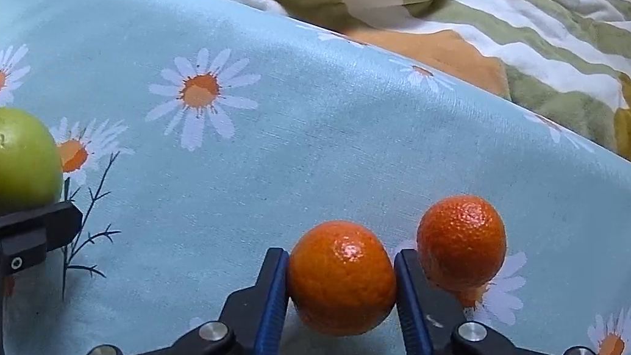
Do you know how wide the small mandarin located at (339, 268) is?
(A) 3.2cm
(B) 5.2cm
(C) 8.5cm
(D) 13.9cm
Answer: (A)
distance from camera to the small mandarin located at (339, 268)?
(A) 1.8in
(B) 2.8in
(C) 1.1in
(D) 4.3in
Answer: (D)
